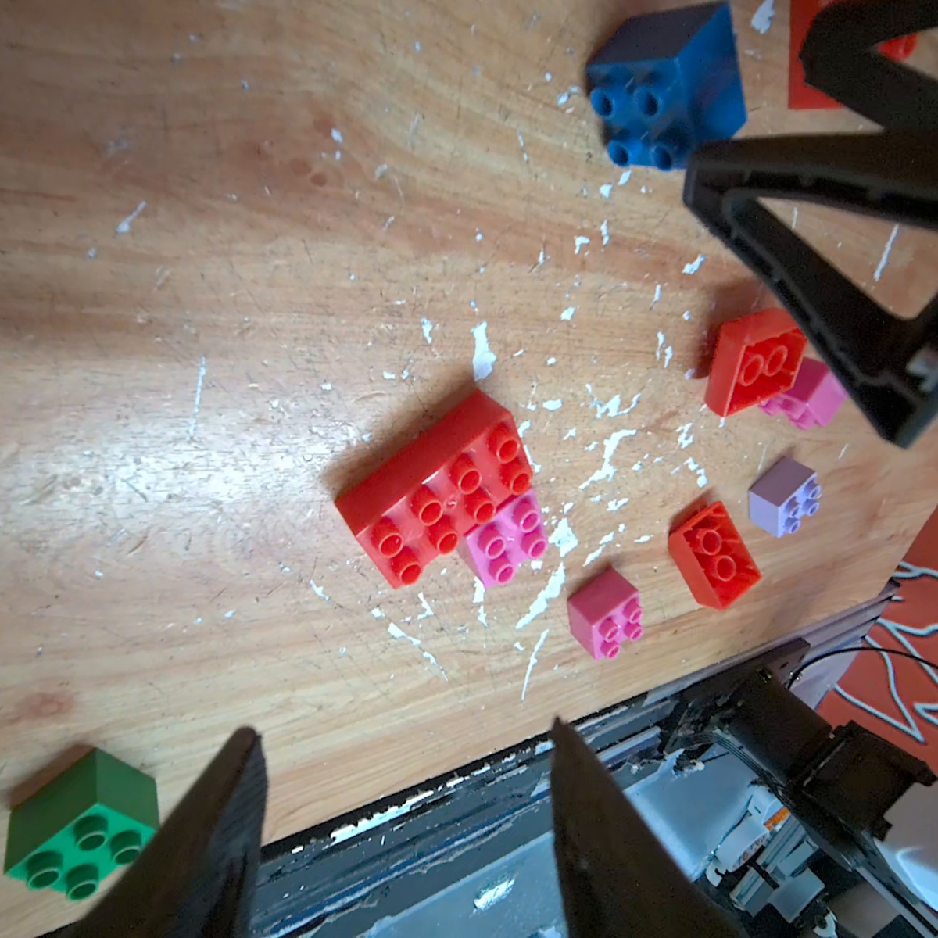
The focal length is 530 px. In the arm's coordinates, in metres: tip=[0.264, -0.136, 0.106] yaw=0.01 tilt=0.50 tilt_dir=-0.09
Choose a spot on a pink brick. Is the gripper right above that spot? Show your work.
Pink brick: at (507, 542)
Going straight down, the gripper lands at: (261, 495)
Error right in the picture ≈ 0.084 m
Error up in the picture ≈ -0.035 m
Picture right, in the arm's axes = (cos(yaw), sin(yaw)) = (cos(0.01), sin(0.01)) = (1.000, 0.010)
Picture up, in the arm's axes = (-sin(yaw), cos(yaw)) = (-0.010, 1.000)
Move = error right · picture right + error up · picture up = 0.084 · (1.000, 0.010) + (-0.035) · (-0.010, 1.000) = (0.084, -0.034) m
Goal = tip + move = (0.264, -0.136) + (0.084, -0.034) = (0.348, -0.170) m
Distance to move = √(0.084² + (-0.034)²) = 0.091 m
Lined up (within 0.02 m)? 0.091 ≥ 0.02, so no
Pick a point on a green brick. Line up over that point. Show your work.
Green brick: at (85, 825)
Going straight down, the gripper lands at: (261, 495)
Error right in the picture ≈ -0.071 m
Error up in the picture ≈ -0.083 m
Picture right, in the arm's axes = (cos(yaw), sin(yaw)) = (cos(0.01), sin(0.01)) = (1.000, 0.010)
Picture up, in the arm's axes = (-sin(yaw), cos(yaw)) = (-0.010, 1.000)
Move = error right · picture right + error up · picture up = -0.071 · (1.000, 0.010) + (-0.083) · (-0.010, 1.000) = (-0.070, -0.084) m
Goal = tip + move = (0.264, -0.136) + (-0.070, -0.084) = (0.194, -0.220) m
Distance to move = √((-0.070)² + (-0.084)²) = 0.109 m
Lined up already (within 0.02 m)? 0.109 ≥ 0.02, so no
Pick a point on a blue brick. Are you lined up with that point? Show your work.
Blue brick: at (664, 73)
Going straight down, the gripper lands at: (261, 495)
Error right in the picture ≈ 0.112 m
Error up in the picture ≈ 0.103 m
Picture right, in the arm's axes = (cos(yaw), sin(yaw)) = (cos(0.01), sin(0.01)) = (1.000, 0.010)
Picture up, in the arm's axes = (-sin(yaw), cos(yaw)) = (-0.010, 1.000)
Move = error right · picture right + error up · picture up = 0.112 · (1.000, 0.010) + 0.103 · (-0.010, 1.000) = (0.111, 0.104) m
Goal = tip + move = (0.264, -0.136) + (0.111, 0.104) = (0.375, -0.032) m
Distance to move = √(0.111² + 0.104²) = 0.152 m
Lined up (within 0.02 m)? 0.152 ≥ 0.02, so no
